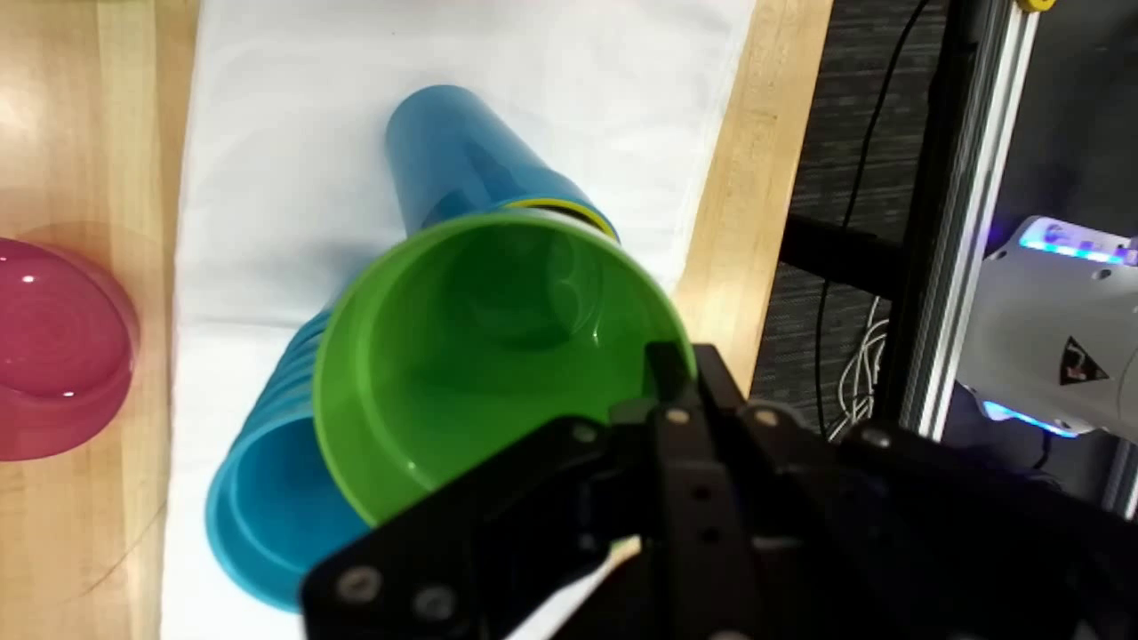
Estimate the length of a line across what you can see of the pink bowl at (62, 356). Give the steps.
Real size ≈ 10.9 cm
Edge pixels: (68, 253), (68, 451)
Size in pixels = 451 - 253 = 198 px
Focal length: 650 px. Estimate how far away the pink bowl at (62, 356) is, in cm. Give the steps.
Distance from the camera = focal length · real size / size in pixels = 650 · 10.9 / 198 = 35.8 cm
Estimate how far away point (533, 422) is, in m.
0.23
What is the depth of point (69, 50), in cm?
33.8
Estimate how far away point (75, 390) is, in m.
0.38
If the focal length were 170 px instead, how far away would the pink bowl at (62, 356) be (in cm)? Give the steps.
Distance from the camera = focal length · real size / size in pixels = 170 · 10.9 / 198 = 9.4 cm
